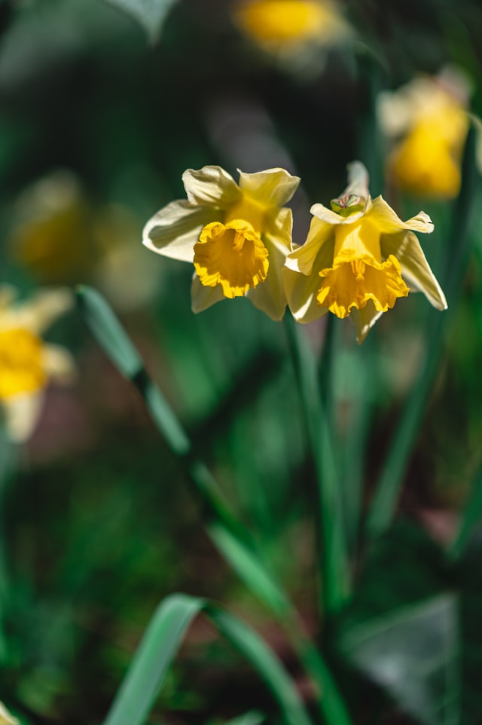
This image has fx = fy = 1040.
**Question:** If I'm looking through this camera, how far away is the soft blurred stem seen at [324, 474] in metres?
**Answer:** 0.429

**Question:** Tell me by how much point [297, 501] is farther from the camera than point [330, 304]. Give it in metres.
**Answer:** 0.234

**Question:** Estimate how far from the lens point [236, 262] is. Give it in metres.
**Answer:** 0.372

